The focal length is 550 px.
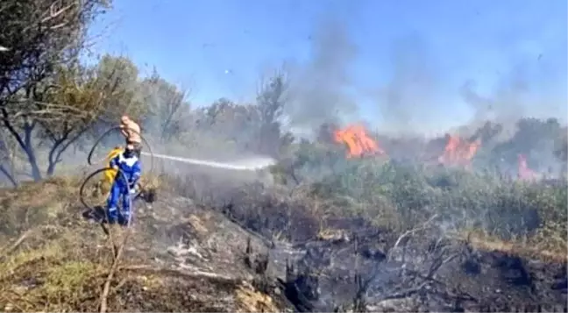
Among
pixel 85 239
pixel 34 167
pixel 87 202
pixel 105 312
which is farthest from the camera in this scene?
pixel 34 167

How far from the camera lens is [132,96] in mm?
17547

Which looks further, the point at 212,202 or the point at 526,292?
the point at 212,202

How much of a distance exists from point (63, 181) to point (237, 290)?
7.20 m

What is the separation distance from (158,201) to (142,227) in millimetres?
1597

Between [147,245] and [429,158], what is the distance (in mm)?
30968

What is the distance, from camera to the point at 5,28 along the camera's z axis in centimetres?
781

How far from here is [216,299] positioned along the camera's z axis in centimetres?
709

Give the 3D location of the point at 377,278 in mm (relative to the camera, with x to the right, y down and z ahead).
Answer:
(1819, 2375, 10703)

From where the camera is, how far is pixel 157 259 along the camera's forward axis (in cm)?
909

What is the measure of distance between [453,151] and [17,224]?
32.6 m

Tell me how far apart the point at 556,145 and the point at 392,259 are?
3346 centimetres

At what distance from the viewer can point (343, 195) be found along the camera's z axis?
20.0 meters

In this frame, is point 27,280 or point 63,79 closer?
point 27,280

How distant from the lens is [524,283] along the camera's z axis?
11.3 m

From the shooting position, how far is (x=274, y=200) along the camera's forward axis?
1891 centimetres

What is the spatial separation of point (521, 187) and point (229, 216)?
10.5 m

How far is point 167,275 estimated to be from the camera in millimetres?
7582

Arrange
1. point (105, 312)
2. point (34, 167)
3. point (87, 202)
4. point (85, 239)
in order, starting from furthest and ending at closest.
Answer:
point (34, 167)
point (87, 202)
point (85, 239)
point (105, 312)

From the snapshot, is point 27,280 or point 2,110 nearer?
point 27,280

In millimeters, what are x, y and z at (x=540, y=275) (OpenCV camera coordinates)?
(5442, 2530, 11656)

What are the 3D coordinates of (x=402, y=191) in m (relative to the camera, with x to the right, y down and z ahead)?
(4.15, 1.22, 19.17)

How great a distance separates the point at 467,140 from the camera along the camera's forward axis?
40750 millimetres
